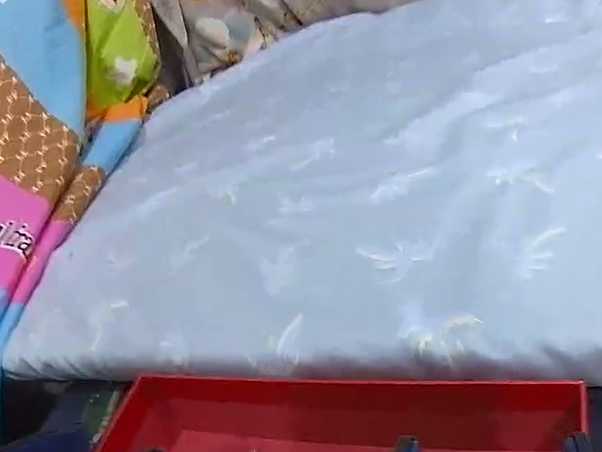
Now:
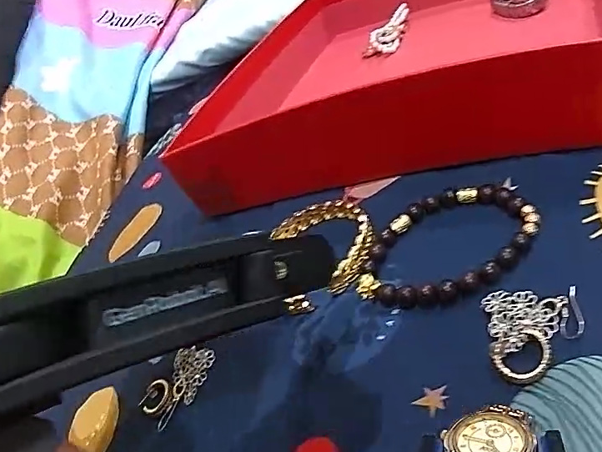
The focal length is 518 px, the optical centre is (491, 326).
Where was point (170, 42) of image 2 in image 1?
[31, 292]
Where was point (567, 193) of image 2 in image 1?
out of view
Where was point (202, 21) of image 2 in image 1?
[69, 271]
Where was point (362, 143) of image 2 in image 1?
out of view
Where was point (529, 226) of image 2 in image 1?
out of view
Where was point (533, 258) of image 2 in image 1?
out of view
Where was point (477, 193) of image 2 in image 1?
out of view
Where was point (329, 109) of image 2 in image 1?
out of view
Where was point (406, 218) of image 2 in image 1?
out of view
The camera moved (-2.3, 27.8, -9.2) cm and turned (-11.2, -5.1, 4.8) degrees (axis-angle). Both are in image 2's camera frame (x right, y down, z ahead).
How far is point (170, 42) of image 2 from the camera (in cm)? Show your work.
In image 1: (31, 292)
Lens distortion: too large to triangulate
Depth by eye: about 47.7 cm
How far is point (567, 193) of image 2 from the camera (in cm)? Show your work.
In image 1: out of view, so can't triangulate
Depth by eye: about 19.7 cm
